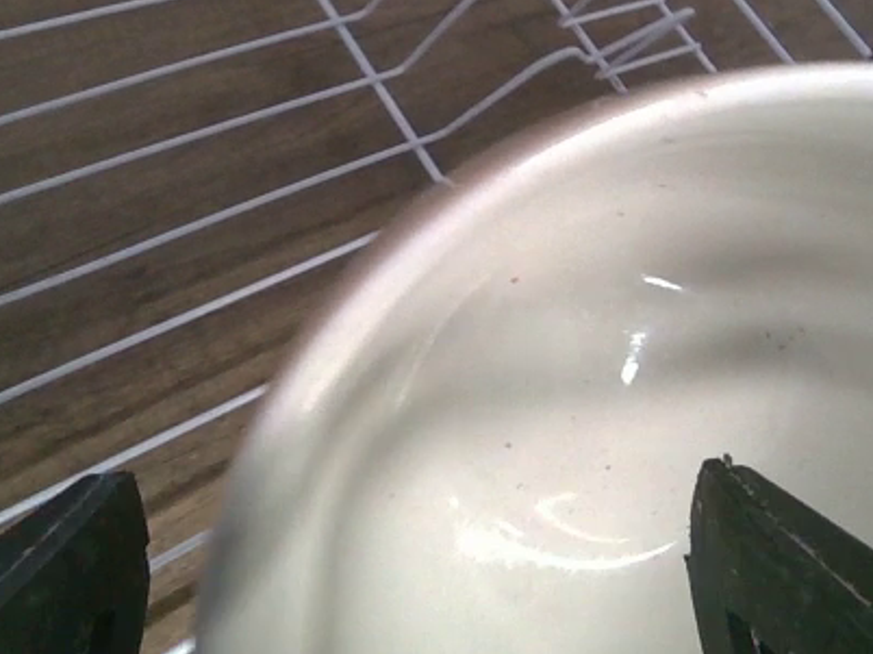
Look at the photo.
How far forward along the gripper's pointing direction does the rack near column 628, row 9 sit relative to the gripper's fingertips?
Roughly 0.367 meters
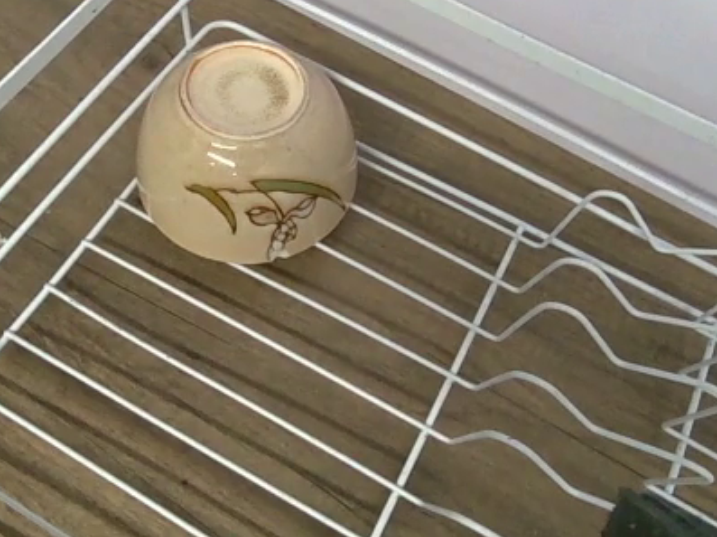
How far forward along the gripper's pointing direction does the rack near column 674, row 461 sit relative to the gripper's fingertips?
Roughly 0.204 meters
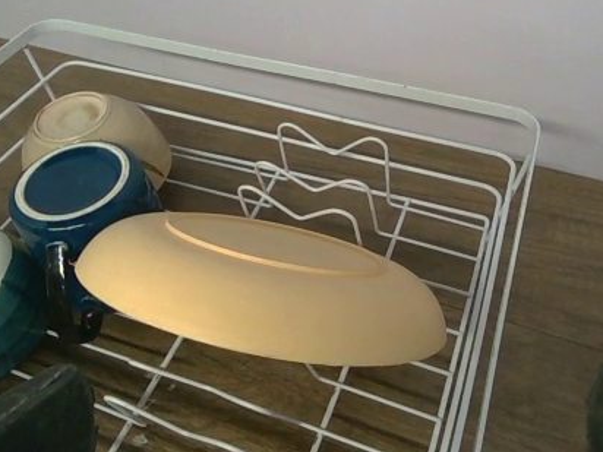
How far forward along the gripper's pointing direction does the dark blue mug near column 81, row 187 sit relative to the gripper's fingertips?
Roughly 0.245 meters
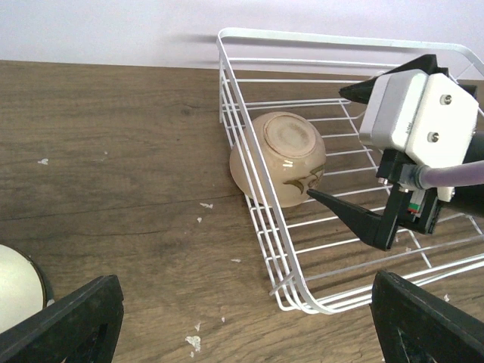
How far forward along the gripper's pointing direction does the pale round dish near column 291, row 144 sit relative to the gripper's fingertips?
Roughly 0.234 meters
